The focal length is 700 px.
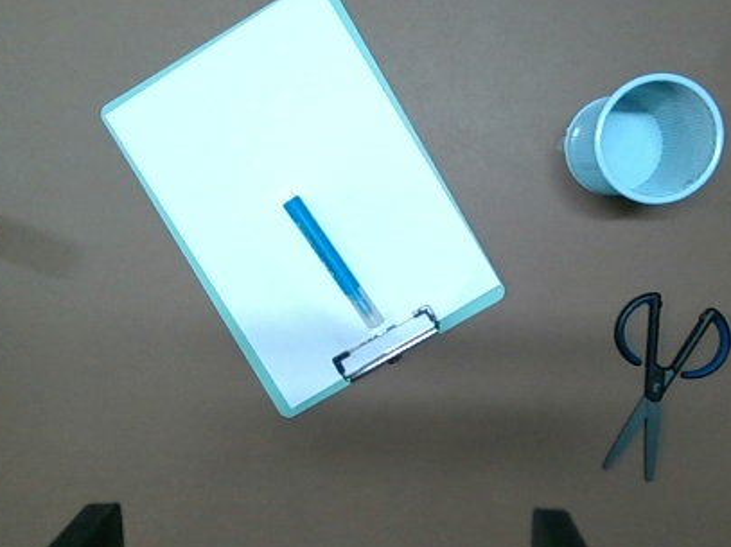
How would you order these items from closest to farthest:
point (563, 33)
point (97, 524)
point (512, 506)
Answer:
point (97, 524) → point (563, 33) → point (512, 506)

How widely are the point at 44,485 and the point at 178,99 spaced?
0.36 metres

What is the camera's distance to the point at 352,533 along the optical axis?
61.7 cm

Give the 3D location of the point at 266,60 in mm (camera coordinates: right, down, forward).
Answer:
(-82, -178, 579)

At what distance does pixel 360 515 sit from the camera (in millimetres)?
615

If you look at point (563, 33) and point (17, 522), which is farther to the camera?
point (17, 522)

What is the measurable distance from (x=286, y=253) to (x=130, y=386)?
18.3 centimetres

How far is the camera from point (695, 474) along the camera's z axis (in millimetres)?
594

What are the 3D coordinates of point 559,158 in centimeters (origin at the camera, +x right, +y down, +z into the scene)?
(16.2, -9.6, 57.6)

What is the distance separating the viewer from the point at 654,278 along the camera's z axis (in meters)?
0.58

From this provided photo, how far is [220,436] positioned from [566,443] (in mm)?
303

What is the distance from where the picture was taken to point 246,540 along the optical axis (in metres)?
0.62

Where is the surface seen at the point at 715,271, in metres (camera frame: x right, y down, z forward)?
(0.295, -0.001, 0.577)

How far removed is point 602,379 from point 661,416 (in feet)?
0.20

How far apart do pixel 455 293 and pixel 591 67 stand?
21.8 cm

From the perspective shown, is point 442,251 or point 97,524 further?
point 442,251

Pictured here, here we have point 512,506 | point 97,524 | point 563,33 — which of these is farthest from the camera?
point 512,506

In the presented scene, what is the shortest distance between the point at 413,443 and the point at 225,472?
0.555ft

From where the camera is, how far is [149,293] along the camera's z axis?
0.61m

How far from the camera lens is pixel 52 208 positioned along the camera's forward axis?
1.978 ft

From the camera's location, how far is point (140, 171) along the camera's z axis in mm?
594

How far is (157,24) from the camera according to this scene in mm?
583

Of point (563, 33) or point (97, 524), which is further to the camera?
point (563, 33)
